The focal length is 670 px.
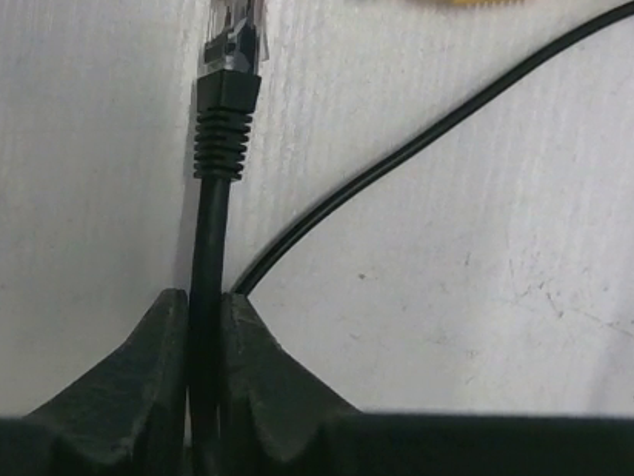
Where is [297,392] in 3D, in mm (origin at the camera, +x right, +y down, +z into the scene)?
(-3, 20, 90)

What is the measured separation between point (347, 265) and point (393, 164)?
0.026m

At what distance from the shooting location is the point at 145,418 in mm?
77

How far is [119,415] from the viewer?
0.254ft

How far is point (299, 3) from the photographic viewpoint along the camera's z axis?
148 mm

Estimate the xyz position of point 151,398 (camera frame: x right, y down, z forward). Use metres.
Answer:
(-0.022, 0.021, 0.085)

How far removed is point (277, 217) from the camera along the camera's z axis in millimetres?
155

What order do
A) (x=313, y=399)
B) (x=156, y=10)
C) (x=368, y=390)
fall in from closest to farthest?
(x=313, y=399)
(x=156, y=10)
(x=368, y=390)

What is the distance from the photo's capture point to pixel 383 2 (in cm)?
15.3

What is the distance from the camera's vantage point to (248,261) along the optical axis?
0.155 metres

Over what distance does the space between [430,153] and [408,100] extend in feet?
0.044

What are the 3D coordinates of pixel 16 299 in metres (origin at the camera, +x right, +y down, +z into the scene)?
(-0.068, 0.014, 0.143)

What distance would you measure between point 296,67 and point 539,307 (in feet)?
0.281

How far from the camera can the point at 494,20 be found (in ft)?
0.526

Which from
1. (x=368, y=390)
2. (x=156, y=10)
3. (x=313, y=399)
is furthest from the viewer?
(x=368, y=390)

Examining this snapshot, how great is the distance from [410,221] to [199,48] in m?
0.064

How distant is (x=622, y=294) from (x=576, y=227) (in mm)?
23

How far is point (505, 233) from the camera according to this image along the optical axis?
171mm

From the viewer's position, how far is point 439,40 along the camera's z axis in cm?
15.8

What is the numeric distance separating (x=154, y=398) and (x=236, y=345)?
0.082 feet

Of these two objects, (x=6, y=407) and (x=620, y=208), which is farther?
(x=620, y=208)

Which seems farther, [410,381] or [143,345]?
[410,381]
